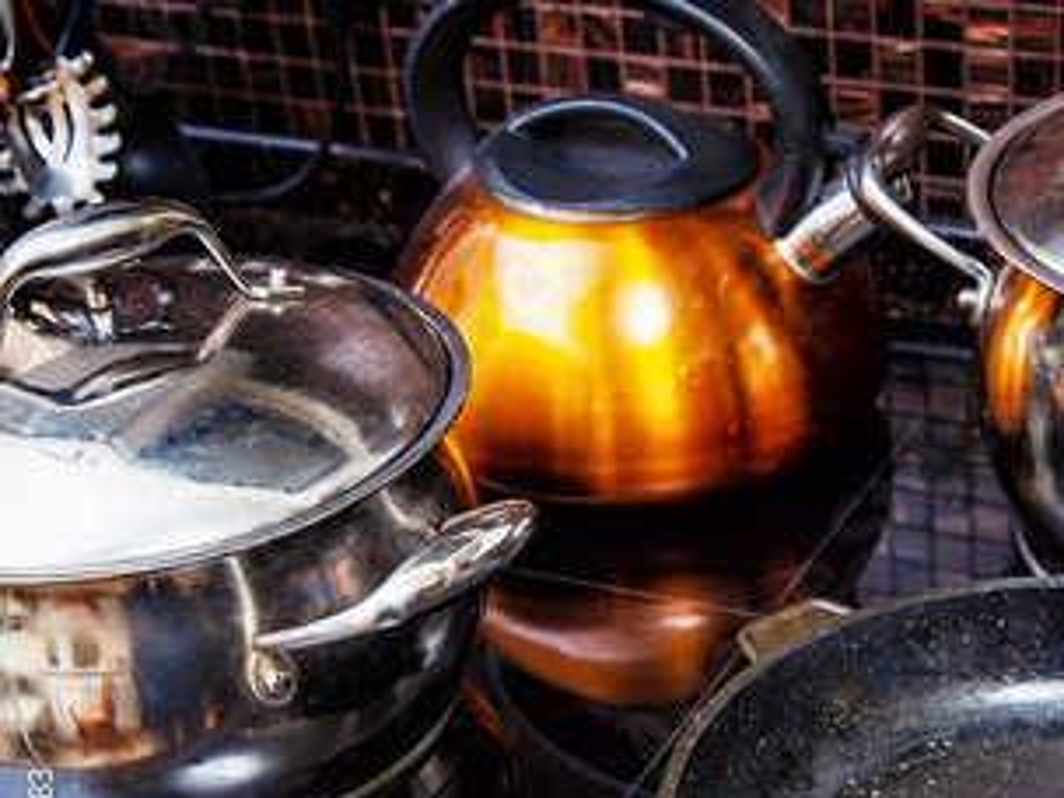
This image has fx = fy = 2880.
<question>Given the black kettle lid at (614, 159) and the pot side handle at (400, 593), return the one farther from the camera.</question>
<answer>It's the black kettle lid.</answer>
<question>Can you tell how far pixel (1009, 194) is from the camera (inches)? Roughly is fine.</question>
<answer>It's about 39 in away.</answer>
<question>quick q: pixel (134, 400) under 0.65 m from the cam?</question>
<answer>No.</answer>
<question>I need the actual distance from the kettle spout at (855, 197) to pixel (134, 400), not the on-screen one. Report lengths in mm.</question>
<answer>The distance is about 273 mm.</answer>
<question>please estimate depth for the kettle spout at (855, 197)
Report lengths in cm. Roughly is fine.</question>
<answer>Somewhere near 104 cm.</answer>
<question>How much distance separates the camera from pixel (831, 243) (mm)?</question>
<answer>Pixel (831, 243) sits about 1082 mm away.</answer>
